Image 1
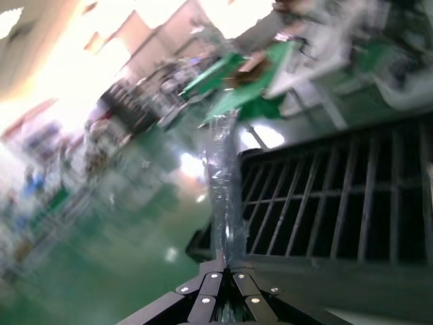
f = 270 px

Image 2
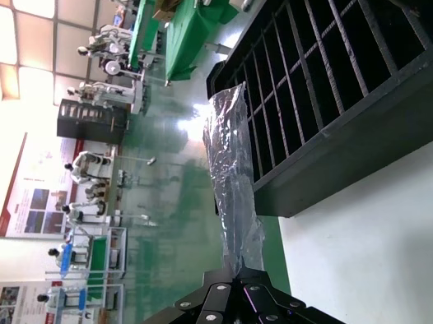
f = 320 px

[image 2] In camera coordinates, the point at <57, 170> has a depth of 8.26 meters.
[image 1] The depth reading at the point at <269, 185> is 0.63 meters.
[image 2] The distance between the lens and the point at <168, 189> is 4.55 meters.
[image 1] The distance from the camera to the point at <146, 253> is 2.74 meters.
